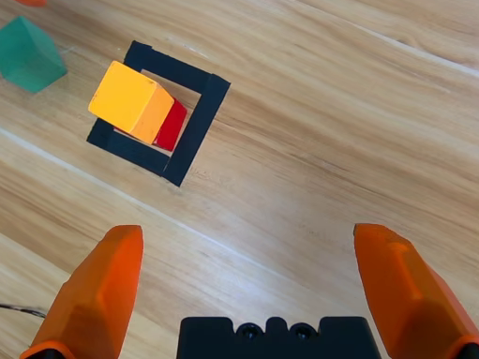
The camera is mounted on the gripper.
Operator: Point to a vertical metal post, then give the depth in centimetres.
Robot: No vertical metal post in view, so I can't say.
Operator: Does the photo show a yellow cube? Yes or no?
Robot: yes
